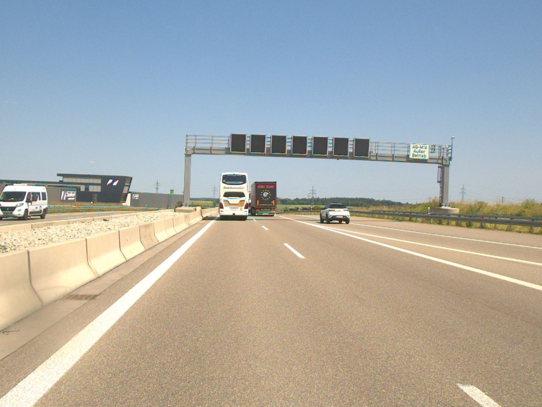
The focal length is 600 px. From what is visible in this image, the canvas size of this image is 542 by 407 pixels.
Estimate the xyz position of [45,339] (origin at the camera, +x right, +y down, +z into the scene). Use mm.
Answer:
(-2459, 1416, 6487)

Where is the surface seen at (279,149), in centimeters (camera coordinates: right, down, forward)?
(71, -461, 5417)

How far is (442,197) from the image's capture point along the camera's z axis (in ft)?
182

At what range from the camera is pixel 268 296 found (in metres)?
9.86

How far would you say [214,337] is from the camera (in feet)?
22.3

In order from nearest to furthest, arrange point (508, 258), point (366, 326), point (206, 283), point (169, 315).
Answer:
point (366, 326) < point (169, 315) < point (206, 283) < point (508, 258)

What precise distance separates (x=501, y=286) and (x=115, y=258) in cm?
854

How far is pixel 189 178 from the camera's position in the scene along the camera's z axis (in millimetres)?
54121

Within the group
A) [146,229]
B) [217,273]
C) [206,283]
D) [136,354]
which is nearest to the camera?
[136,354]

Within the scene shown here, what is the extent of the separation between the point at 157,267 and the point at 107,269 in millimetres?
1263

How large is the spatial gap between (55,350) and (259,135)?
48.4 m

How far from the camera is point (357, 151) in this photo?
5455cm

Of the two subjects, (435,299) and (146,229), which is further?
(146,229)

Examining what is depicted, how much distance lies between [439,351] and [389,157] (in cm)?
4998

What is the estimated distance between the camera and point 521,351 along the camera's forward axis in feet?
20.9

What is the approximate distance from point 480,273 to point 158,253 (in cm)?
906

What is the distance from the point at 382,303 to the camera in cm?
919

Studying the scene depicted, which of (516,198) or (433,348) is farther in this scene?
(516,198)

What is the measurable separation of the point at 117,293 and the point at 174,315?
221cm

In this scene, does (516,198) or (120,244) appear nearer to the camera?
(120,244)

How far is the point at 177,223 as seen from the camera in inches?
1218

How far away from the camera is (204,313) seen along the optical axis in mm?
8313

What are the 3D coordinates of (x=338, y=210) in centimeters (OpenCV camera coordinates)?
(512, 51, 4625)
